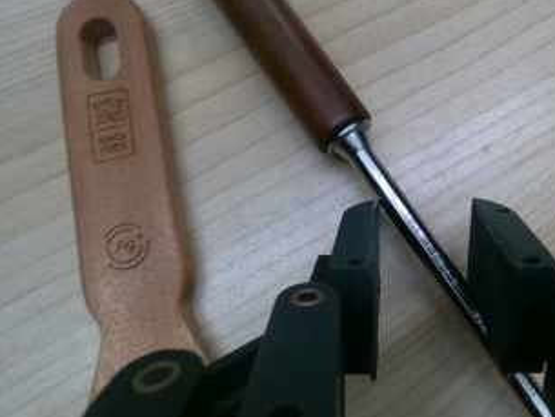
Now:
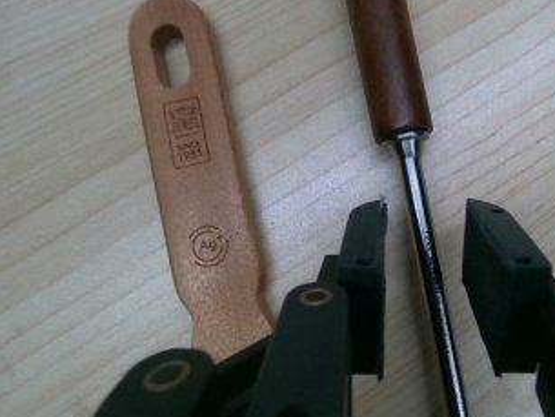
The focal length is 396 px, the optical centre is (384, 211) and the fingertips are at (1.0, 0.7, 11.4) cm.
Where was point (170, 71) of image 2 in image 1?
[100, 66]
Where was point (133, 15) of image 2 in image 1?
[64, 7]
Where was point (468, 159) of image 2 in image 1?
[412, 163]
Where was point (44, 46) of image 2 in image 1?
out of view
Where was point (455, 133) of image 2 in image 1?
[398, 138]
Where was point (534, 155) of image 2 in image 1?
[480, 162]
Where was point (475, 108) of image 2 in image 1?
[419, 113]
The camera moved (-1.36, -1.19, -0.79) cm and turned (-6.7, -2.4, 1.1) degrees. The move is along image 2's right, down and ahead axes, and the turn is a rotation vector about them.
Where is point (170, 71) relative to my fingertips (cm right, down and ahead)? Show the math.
Same point in image 1: (100, 66)
Lens distortion: small
Without the rotation = (100, 66) rotated by (6.7, 2.4, -1.1) degrees = (108, 22)
Shift in x = 108 - 170 = -62 px
Pixels from centre = 108 - 384 = -276 px
Depth = (focal length * move right - pixels from centre * move ahead) / shift = (396 * (-1.36) - (-276) * (-0.79)) / (-62) = (-538.56 - 218.04) / (-62) = -756.6 / (-62) = 12.2 cm
Right of the camera = (x - centre x) * depth / focal length = (170 - 384) * 12.2 / 396 = -6.6 cm
Down from the camera = (y - centre y) * depth / focal length = (71 - 211) * 12.2 / 396 = -4.3 cm
From the fingertips = (right, down, depth) - fingertips = (-6.6, -4.3, 12.2) - (1.0, 0.7, 11.4) = (-7.6, -5.0, 0.8) cm
Between the fingers? no
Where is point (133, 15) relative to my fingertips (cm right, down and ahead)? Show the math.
Same point in image 1: (64, 7)
Lens distortion: small
Without the rotation = (64, 7) rotated by (6.7, 2.4, -1.1) degrees = (66, -41)
Shift in x = 66 - 133 = -67 px
Pixels from centre = 66 - 384 = -318 px
Depth = (focal length * move right - pixels from centre * move ahead) / shift = (396 * (-1.36) - (-318) * (-0.79)) / (-67) = (-538.56 - 251.22) / (-67) = -789.78 / (-67) = 11.8 cm
Right of the camera = (x - centre x) * depth / focal length = (133 - 384) * 11.8 / 396 = -7.5 cm
Down from the camera = (y - centre y) * depth / focal length = (15 - 211) * 11.8 / 396 = -5.8 cm
From the fingertips = (right, down, depth) - fingertips = (-7.5, -5.8, 11.8) - (1.0, 0.7, 11.4) = (-8.5, -6.5, 0.4) cm
Between the fingers? no
